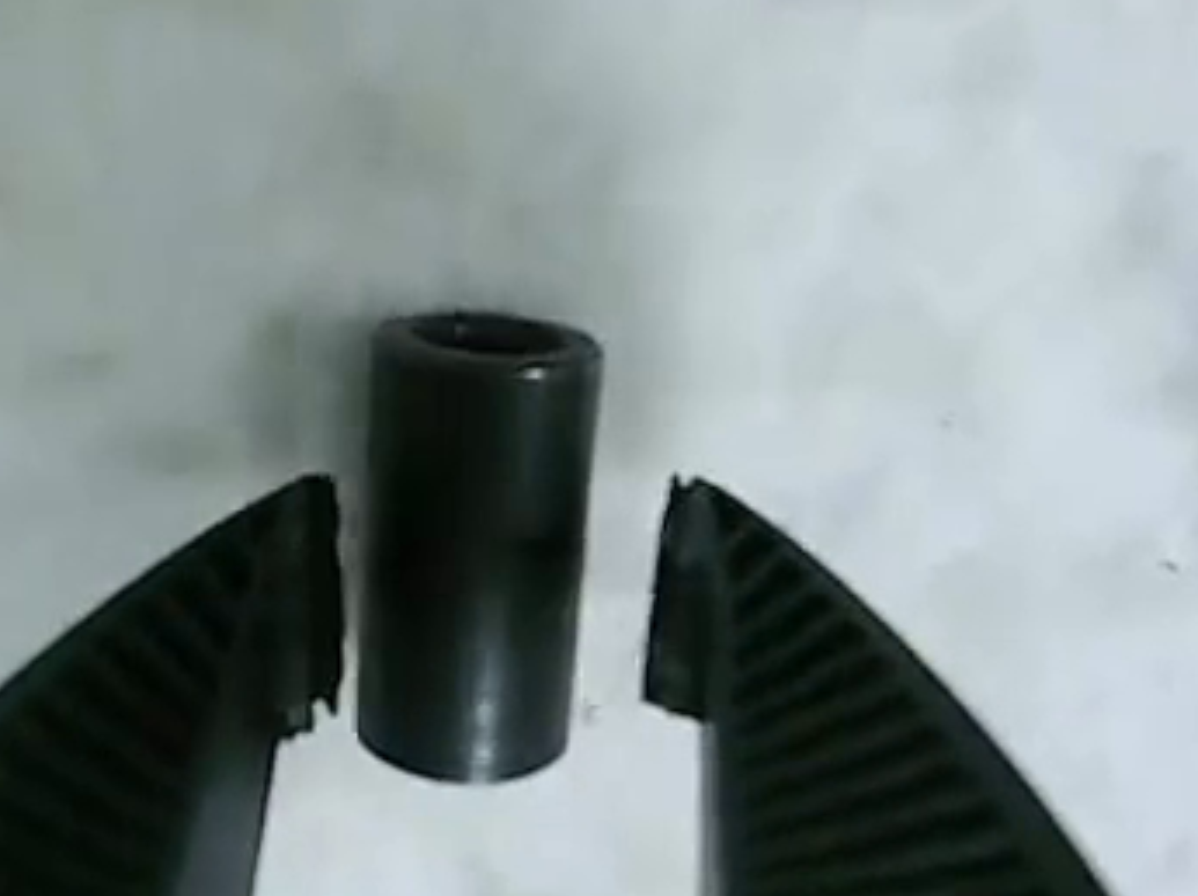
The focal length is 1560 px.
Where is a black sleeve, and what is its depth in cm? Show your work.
Position in the image: (484, 550)
Edges: (454, 783), (489, 315)
Size in the image = √((489 - 454)² + (783 - 315)²) = 469 px
Physical size ≈ 3.6 cm
Distance from the camera = focal length · physical size / size in the image = 1560 · 3.6 / 469 = 12.0 cm
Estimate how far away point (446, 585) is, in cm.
11.6
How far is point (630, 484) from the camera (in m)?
0.125
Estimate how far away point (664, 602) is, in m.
0.119
